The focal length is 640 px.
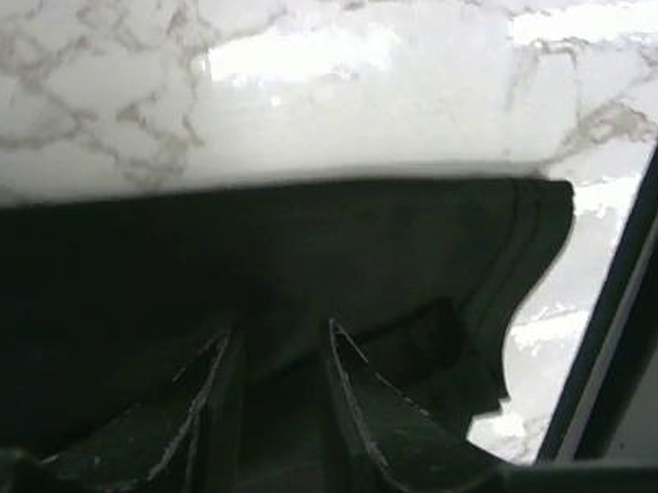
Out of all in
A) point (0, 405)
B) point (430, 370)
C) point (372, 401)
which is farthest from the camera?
point (430, 370)

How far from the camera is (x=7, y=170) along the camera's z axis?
120 millimetres

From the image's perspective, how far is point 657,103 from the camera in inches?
6.93

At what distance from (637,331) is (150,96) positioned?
0.197 meters

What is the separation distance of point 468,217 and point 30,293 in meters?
0.105

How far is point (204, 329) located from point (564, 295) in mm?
119

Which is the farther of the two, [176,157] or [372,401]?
[176,157]

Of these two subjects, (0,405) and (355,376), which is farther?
(0,405)

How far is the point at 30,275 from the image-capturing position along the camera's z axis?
0.434 feet

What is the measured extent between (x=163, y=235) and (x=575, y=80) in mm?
106

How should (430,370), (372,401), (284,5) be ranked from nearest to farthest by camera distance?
1. (372,401)
2. (284,5)
3. (430,370)

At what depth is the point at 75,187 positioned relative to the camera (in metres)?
0.128

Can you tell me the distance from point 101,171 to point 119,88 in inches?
0.71

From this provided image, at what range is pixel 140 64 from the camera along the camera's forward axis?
0.390 ft

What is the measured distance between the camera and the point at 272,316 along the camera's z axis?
0.162 meters

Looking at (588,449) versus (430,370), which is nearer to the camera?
(430,370)

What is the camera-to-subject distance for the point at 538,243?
6.83 inches

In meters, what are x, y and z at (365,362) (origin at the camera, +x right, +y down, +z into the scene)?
(0.007, 0.021, 0.119)

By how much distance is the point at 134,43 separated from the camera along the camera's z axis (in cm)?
11.6

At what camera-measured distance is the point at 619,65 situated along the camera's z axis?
16.4 cm

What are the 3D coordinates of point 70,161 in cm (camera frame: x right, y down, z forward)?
(-5.1, -1.7, 12.4)

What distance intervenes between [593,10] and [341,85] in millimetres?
63

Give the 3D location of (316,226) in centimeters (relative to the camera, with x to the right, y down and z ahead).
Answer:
(-0.3, -0.5, 15.0)
